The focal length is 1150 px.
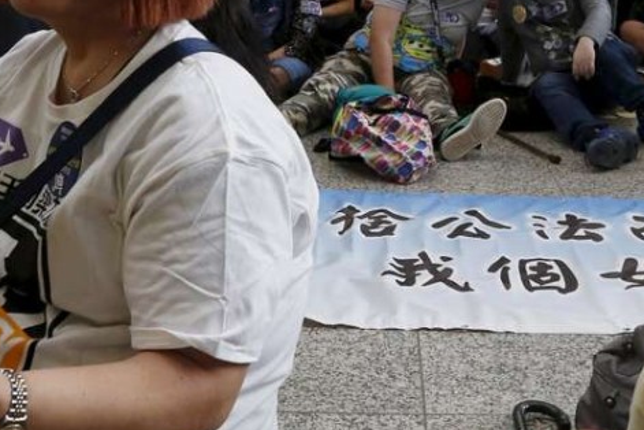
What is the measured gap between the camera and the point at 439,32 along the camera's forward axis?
213 inches

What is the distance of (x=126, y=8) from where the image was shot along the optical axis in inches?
50.6

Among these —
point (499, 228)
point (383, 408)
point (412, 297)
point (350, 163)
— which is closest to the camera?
point (383, 408)

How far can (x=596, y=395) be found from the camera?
2.32 m

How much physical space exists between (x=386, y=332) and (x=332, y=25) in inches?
139

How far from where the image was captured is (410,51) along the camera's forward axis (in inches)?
213

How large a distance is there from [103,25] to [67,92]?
10cm

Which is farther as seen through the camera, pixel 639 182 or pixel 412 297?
pixel 639 182

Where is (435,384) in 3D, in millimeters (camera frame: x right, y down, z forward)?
(281, 418, 2876)

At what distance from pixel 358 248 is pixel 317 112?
158 centimetres

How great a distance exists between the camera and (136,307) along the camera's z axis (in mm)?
1176

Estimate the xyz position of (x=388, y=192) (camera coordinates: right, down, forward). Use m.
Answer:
(0.26, -0.09, 4.46)

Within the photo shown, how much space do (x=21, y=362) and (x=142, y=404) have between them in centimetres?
29

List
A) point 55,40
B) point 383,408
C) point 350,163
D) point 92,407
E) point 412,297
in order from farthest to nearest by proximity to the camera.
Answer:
1. point 350,163
2. point 412,297
3. point 383,408
4. point 55,40
5. point 92,407

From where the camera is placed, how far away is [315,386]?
2.85m

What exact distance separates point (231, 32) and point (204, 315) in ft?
5.65

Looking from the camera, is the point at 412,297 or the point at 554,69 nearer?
the point at 412,297

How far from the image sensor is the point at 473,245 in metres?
3.87

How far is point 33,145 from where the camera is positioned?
1.40 meters

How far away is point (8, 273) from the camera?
4.51 ft

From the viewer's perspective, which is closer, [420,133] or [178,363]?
[178,363]

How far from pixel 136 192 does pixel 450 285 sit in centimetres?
240

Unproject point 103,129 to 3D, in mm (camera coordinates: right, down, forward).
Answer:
(-242, -95, 1273)
